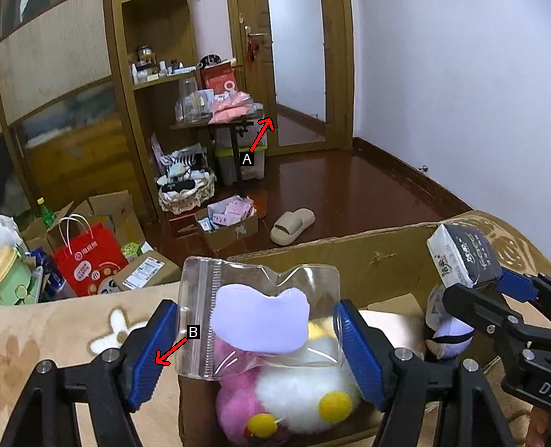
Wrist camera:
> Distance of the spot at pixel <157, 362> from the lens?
roughly 7.5cm
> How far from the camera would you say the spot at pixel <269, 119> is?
roughly 172.6cm
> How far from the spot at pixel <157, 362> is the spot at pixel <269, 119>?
roughly 183.8cm
